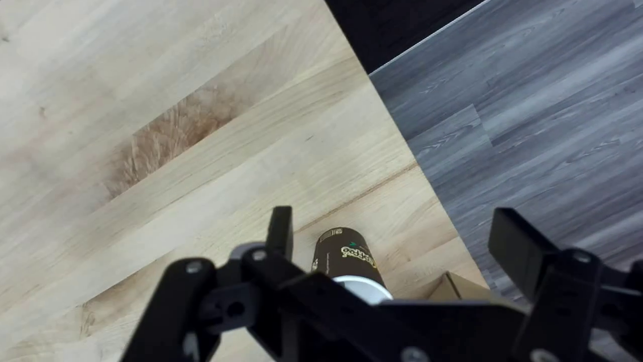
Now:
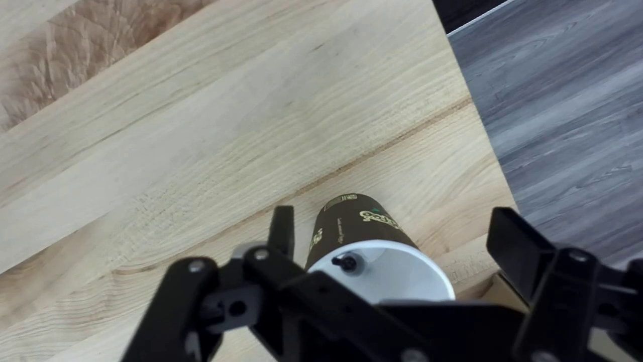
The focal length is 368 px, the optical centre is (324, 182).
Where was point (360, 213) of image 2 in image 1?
[341, 249]
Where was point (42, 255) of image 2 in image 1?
[134, 275]
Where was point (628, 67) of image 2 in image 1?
[614, 48]
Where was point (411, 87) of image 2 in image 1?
[374, 158]
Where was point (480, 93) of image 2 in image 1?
[473, 82]
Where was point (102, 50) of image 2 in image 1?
[167, 149]
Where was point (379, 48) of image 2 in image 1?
[350, 136]
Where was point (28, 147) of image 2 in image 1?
[123, 210]
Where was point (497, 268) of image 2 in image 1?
[446, 269]
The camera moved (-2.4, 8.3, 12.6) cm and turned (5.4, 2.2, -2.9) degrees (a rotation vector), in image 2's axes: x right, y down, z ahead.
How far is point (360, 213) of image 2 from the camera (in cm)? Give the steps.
In image 1: (341, 249)
Lens distortion: small
With the camera's turn undone = (341, 249) rotated by (-5.4, -2.2, 2.9) degrees = (323, 286)
Disparity in y = 286 - 213 = 73 px
Pixels from centre = 286 - 182 = 104 px
Depth = (focal length * move down - pixels from centre * move ahead) / disparity = (368 * 8.3 - 104 * 12.6) / 73 = (3054.4 - 1310.4) / 73 = 1744 / 73 = 23.9 cm
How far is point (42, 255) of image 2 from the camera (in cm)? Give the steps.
In image 1: (134, 275)
Lens distortion: small
With the camera's turn undone = (134, 275) rotated by (-5.4, -2.2, 2.9) degrees = (104, 305)
Disparity in x = 104 - 42 = 62 px
Pixels from centre = 104 - 324 = -220 px
Depth = (focal length * move right - pixels from centre * move ahead) / disparity = (368 * (-2.4) - (-220) * 12.6) / 62 = (-883.2 - (-2772)) / 62 = 1888.8 / 62 = 30.5 cm
